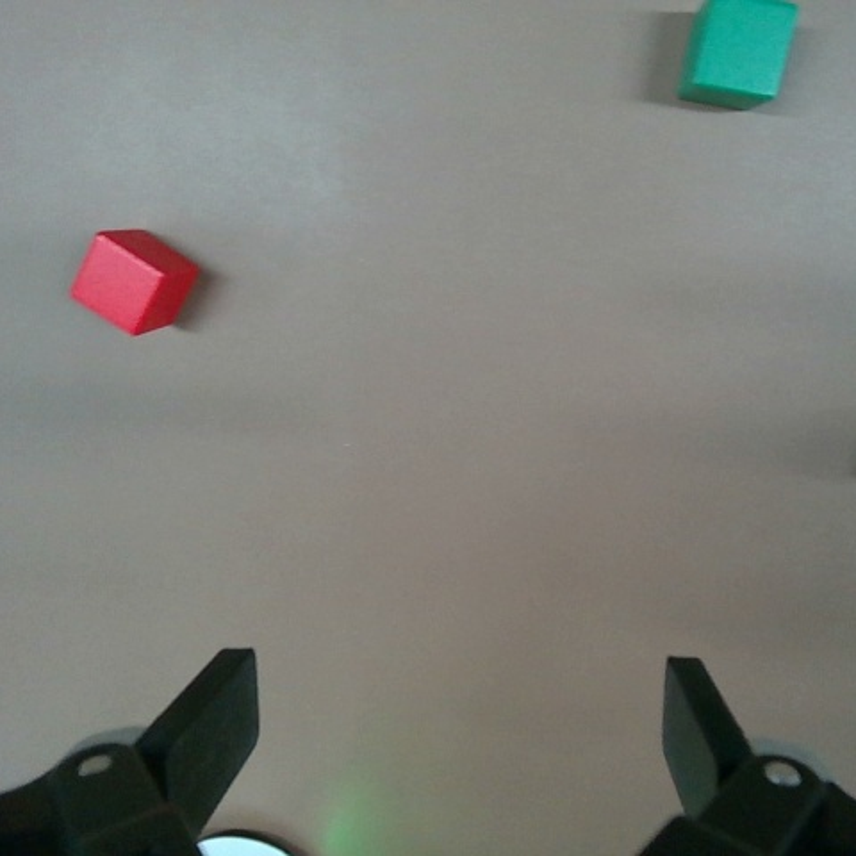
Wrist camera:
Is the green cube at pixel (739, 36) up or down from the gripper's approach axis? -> Up
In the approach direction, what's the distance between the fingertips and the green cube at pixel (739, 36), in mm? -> 247mm
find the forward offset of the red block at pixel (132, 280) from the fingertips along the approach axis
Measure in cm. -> 28.9cm
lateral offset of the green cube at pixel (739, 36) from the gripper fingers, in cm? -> 14.2cm right
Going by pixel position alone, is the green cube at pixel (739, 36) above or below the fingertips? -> Above
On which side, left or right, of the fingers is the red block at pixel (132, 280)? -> Left
